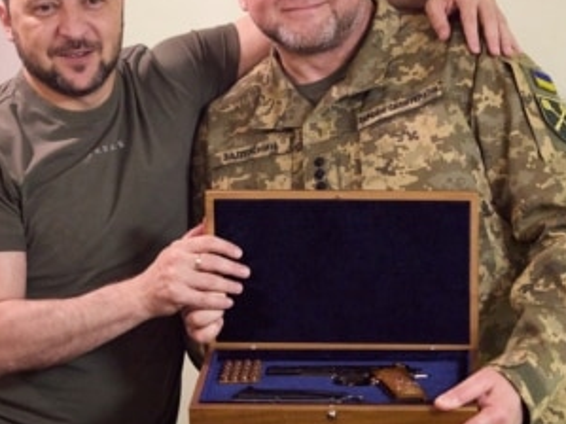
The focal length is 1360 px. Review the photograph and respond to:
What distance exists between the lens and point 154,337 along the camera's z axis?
7.97ft

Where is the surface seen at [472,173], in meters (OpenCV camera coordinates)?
(0.31, -0.06, 2.29)

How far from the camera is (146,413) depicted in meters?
2.41

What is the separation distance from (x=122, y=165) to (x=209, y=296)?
1.18 ft

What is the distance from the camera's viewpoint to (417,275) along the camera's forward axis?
7.20ft

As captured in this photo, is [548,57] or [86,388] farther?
[548,57]

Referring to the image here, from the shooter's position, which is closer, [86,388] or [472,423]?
[472,423]

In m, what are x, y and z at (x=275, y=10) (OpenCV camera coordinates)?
(-0.01, -0.34, 2.29)

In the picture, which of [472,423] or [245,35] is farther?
[245,35]

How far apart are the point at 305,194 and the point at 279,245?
101mm

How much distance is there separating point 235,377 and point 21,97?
2.11 feet

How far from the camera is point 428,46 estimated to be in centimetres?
237

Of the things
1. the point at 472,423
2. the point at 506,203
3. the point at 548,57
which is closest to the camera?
the point at 472,423

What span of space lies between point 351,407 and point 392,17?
775 millimetres

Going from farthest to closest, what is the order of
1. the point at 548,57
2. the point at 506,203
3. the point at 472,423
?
the point at 548,57 > the point at 506,203 > the point at 472,423

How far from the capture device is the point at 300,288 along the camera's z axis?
7.29 feet

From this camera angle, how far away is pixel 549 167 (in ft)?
7.23

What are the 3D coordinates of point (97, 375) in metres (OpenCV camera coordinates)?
(-0.32, 0.28, 2.36)

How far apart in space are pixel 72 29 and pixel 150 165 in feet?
0.93

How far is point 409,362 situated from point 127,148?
617 millimetres

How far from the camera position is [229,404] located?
77.5 inches

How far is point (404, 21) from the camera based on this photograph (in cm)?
243

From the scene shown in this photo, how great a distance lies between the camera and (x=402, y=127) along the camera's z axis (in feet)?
7.61
